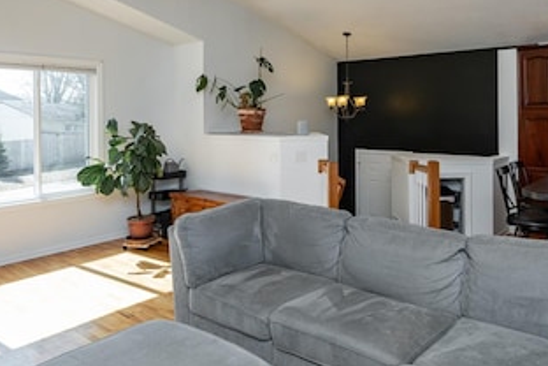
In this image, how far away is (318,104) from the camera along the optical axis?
7.23m

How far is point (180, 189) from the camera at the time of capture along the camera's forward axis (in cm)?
584

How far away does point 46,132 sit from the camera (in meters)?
5.06

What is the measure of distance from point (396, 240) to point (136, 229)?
3.46m

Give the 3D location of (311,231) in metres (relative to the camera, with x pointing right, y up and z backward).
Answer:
(0.23, -0.28, -2.95)

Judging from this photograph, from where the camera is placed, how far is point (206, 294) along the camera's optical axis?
280 centimetres

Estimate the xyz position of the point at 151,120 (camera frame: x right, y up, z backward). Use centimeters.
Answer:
(-148, 79, -571)

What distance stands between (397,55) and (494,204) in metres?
2.54

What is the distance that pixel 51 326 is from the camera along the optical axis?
11.4 ft

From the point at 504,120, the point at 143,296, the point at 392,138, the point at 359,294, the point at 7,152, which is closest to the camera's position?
the point at 359,294

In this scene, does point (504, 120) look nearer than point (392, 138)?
Yes

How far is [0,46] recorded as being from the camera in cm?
442

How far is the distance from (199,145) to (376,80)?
121 inches

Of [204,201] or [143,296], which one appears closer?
[143,296]

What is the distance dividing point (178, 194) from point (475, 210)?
11.3 feet

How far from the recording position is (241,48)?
5.87m

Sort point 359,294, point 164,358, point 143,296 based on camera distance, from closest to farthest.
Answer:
point 164,358
point 359,294
point 143,296

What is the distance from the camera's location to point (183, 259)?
2.86 m

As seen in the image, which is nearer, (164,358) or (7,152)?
(164,358)

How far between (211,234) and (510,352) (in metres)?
1.68

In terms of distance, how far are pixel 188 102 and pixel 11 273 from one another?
2.53 metres

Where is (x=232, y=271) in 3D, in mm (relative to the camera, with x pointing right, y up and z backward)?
(-251, -526, -3043)

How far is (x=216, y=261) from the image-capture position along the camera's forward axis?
9.72 feet
